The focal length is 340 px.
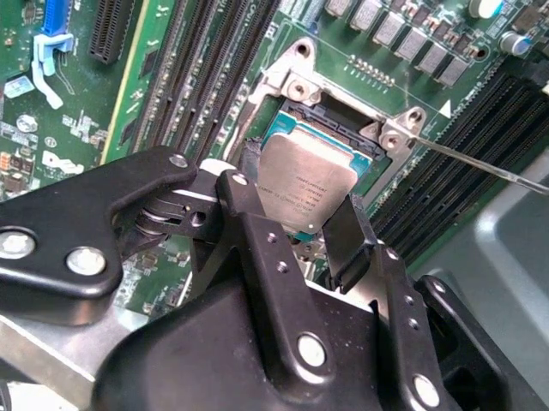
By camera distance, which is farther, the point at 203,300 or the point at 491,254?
the point at 491,254

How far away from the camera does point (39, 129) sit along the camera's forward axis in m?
0.15

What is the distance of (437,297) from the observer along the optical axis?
109mm

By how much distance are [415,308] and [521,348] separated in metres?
0.08

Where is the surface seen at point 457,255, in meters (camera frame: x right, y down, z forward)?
(0.097, 0.027, 0.178)

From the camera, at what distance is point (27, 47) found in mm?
114

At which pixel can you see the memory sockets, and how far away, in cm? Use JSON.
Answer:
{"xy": [202, 77], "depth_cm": 13.5}

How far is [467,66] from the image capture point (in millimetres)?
129

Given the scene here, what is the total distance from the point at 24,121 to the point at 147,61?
73mm

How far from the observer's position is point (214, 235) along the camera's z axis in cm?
11.0

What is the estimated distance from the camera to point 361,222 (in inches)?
5.30

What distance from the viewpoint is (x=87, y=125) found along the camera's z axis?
5.88 inches

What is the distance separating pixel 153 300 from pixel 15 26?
162mm

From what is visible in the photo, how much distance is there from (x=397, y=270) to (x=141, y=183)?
8.2 centimetres

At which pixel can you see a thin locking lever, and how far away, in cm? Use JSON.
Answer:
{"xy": [485, 165], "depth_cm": 11.1}

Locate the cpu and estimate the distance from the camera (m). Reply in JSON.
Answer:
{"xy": [302, 181], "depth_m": 0.146}

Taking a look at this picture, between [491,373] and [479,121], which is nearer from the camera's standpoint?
[491,373]

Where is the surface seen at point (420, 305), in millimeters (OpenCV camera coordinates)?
(41, 29, 95)

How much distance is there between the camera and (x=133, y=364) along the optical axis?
5.0 cm

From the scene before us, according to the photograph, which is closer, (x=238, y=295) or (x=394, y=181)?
(x=238, y=295)
